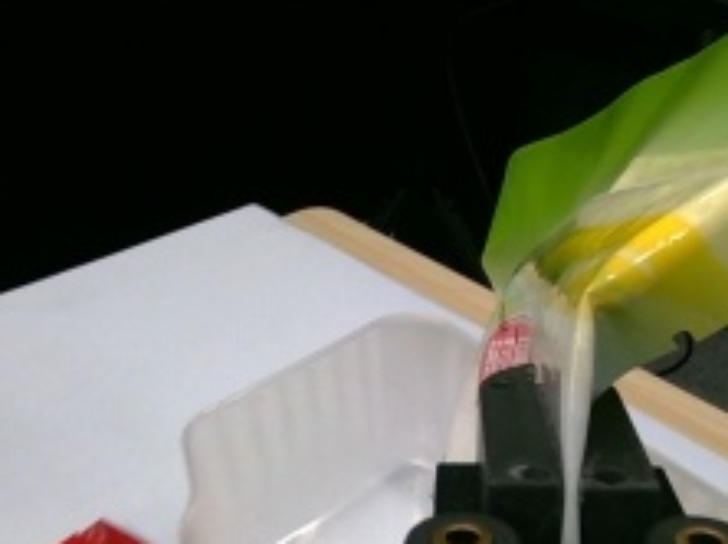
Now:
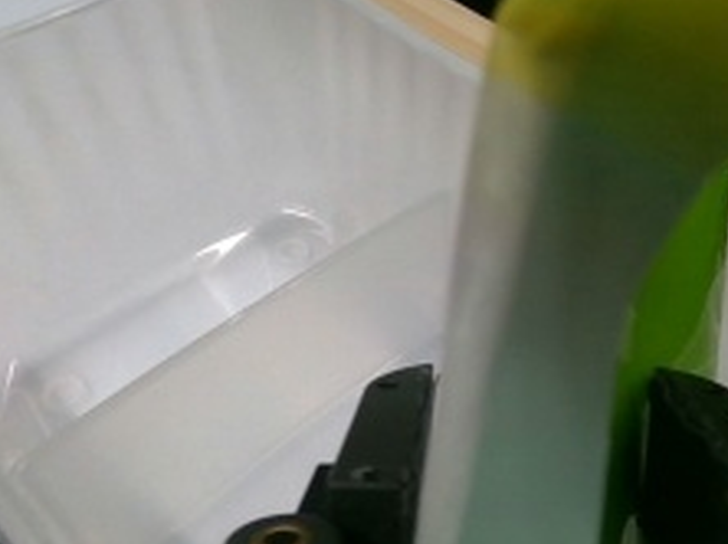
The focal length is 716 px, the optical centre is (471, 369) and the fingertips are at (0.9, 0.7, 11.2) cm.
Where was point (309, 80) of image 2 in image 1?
[437, 379]
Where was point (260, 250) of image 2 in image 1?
[389, 490]
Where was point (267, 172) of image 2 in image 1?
[398, 438]
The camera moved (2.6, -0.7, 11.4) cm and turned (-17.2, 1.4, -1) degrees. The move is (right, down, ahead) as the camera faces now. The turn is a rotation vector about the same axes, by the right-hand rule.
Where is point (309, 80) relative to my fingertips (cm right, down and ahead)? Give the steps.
Match in image 1: (437, 379)
Lens distortion: small
Without the rotation = (437, 379) rotated by (17.2, -1.4, 1) degrees = (419, 157)
Disparity in x = 419 − 309 = 110 px
Pixels from centre = 419 − 471 = -52 px
Depth = (focal length × move right − pixels from centre × move ahead) / disparity = (716 × 2.6 − (-52) × 11.4) / 110 = (1861.6 − (-592.8)) / 110 = 2454.4 / 110 = 22.3 cm
Right of the camera = (x − centre x) × depth / focal length = (309 − 471) × 22.3 / 716 = -5.0 cm
Down from the camera = (y − centre y) × depth / focal length = (80 − 369) × 22.3 / 716 = -9.0 cm
Offset = (right, down, depth) − fingertips = (-5.0, -9.0, 22.3) − (0.9, 0.7, 11.2) = (-5.9, -9.7, 11.1) cm
If I closed now, would that point be between the fingertips? no
